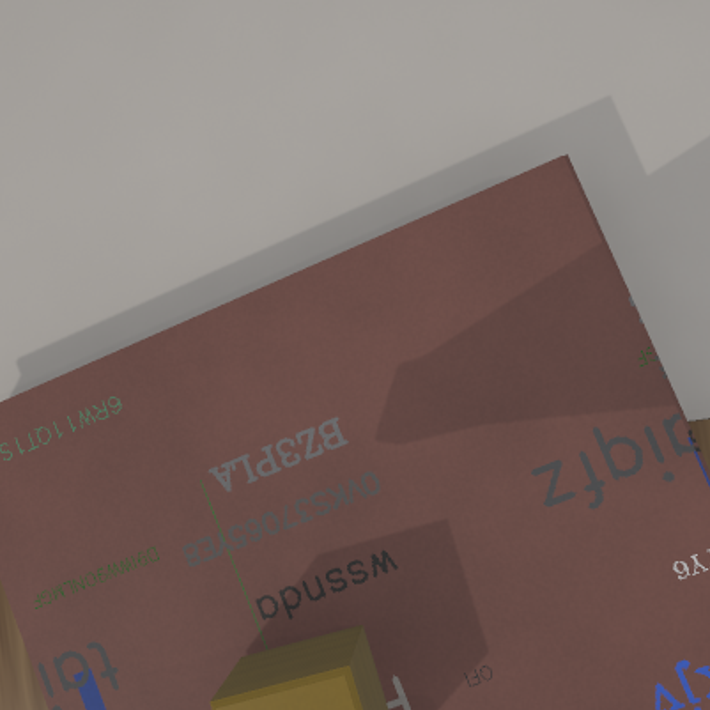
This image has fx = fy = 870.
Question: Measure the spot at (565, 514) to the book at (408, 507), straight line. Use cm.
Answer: Straight line: 3.0 cm.

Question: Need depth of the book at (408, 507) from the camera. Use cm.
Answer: Maybe 17.1 cm.

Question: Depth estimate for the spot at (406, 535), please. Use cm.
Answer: It's roughly 17.1 cm from the lens.

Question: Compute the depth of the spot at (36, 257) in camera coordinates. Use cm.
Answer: I'd say 19.8 cm.

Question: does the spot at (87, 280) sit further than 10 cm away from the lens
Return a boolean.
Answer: true

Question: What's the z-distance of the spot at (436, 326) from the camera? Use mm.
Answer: I'd estimate 171 mm.

